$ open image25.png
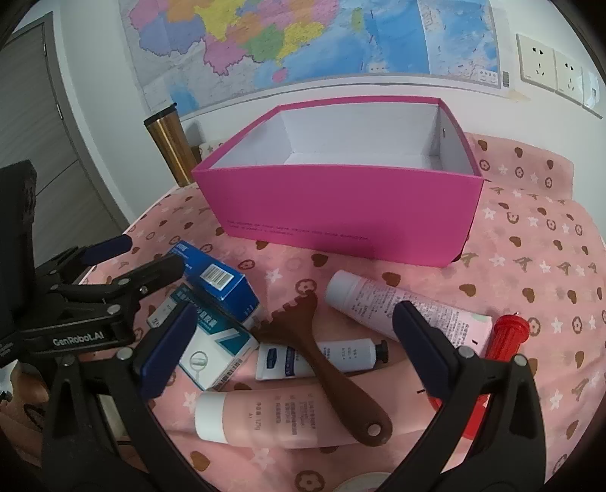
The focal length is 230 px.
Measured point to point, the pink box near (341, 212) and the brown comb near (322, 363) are 12.4 cm apart.
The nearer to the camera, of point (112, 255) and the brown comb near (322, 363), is the brown comb near (322, 363).
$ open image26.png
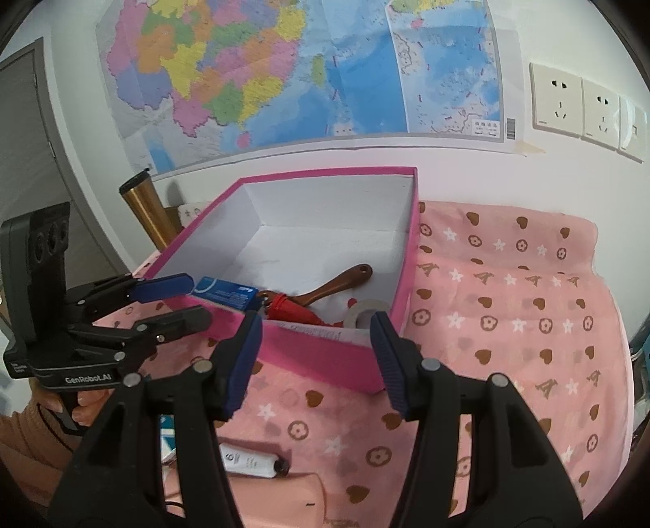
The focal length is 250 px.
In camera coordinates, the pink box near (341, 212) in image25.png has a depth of 19.8 cm.
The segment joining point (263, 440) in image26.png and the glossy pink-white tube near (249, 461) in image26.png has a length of 3.2 cm.
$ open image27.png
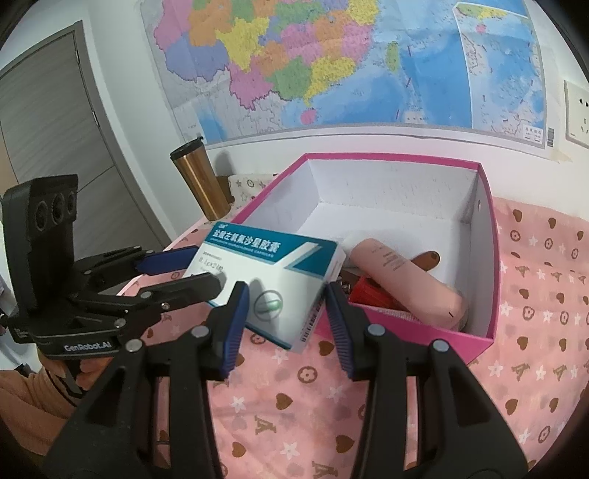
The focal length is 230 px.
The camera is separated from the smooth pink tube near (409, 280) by 19.9 cm.
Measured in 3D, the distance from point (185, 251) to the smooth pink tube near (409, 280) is 21.1 cm.
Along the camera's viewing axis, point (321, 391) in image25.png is 12.8 cm out.
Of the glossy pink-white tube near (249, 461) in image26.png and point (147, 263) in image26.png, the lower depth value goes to the glossy pink-white tube near (249, 461) in image26.png.
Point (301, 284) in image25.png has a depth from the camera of 22.6 cm.
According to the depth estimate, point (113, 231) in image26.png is 110.2 cm from the camera.
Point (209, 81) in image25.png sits 42.9 cm from the camera.
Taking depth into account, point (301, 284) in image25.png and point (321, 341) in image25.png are 6.5 cm apart.
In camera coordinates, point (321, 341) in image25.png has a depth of 17.6 cm.
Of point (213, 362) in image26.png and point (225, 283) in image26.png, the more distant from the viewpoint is point (225, 283) in image26.png.
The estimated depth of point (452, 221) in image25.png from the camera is 15.3 cm.
